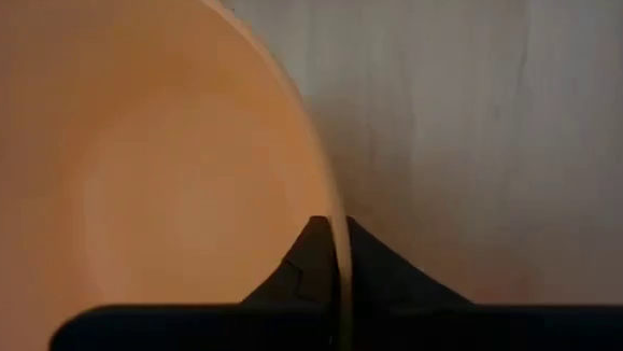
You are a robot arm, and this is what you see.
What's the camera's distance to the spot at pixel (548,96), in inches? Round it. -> About 5 in.
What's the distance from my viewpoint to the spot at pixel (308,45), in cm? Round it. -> About 16 cm.
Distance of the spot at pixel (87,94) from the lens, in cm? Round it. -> About 14 cm.
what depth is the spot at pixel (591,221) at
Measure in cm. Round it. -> About 13 cm.
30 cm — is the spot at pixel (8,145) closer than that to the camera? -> Yes.
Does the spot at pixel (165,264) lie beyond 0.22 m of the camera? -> No.
